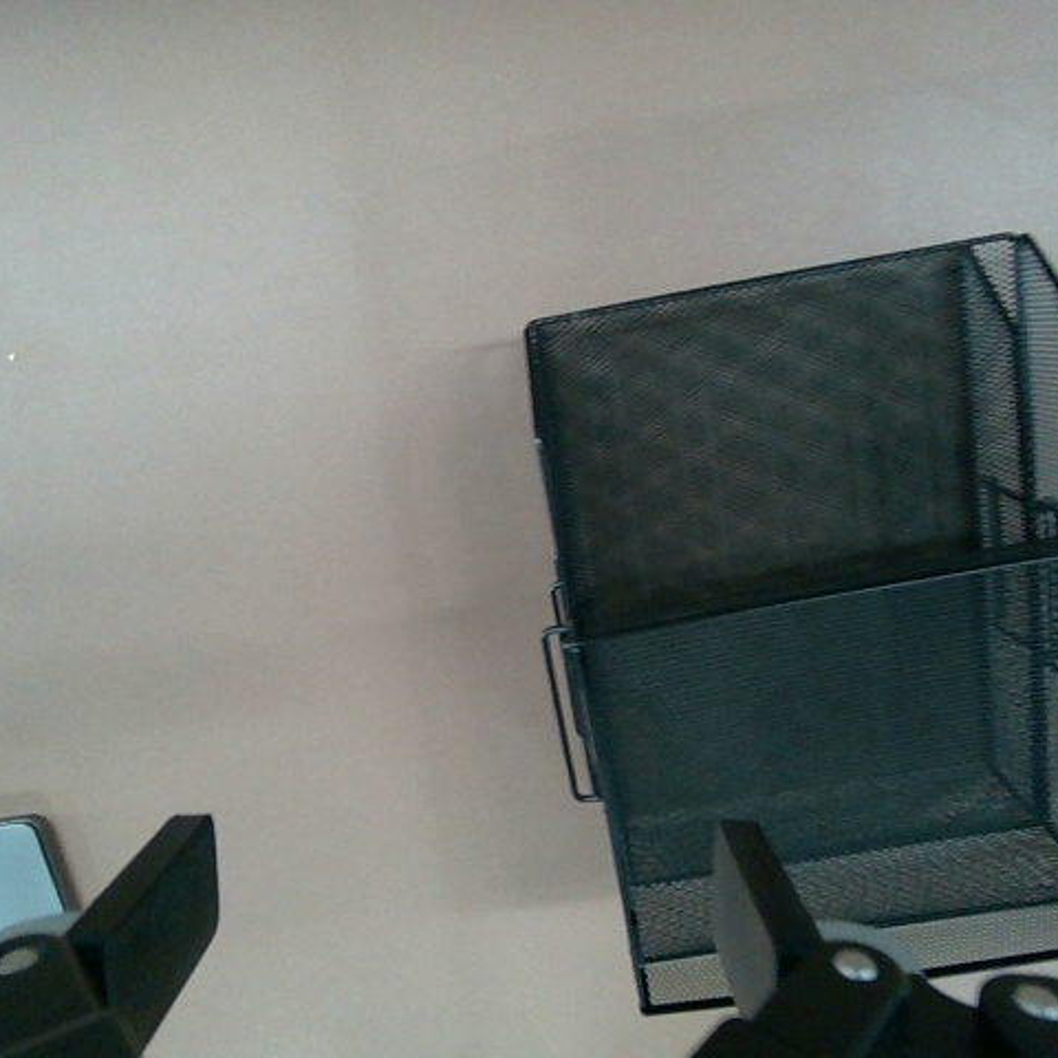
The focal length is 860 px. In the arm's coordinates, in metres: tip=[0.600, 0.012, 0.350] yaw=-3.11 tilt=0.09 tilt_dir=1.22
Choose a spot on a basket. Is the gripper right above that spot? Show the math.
Basket: at (856, 627)
Going straight down, the gripper lands at: (526, 512)
Error right in the image ≈ 0.200 m
Error up in the image ≈ -0.073 m
Image right, in the arm's axes = (cos(yaw), sin(yaw)) = (cos(-3.11), sin(-3.11)) = (-1.000, -0.032)
Image up, in the arm's axes = (-sin(yaw), cos(yaw)) = (0.032, -1.000)
Move = error right × image right + error up × image up = 0.200 × (-1.000, -0.032) + (-0.073) × (0.032, -1.000) = (-0.202, 0.067) m
Goal = tip + move = (0.600, 0.012) + (-0.202, 0.067) = (0.398, 0.079) m
Distance to move = √((-0.202)² + 0.067²) = 0.213 m
Lined up (within 0.02 m)? 0.213 ≥ 0.02, so no
